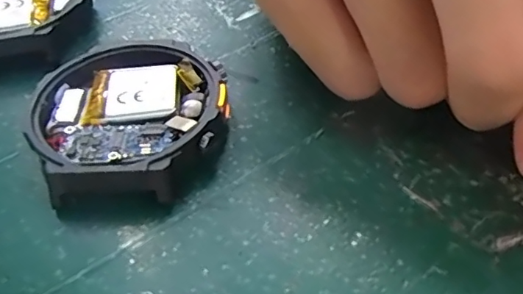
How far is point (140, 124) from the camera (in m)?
0.13
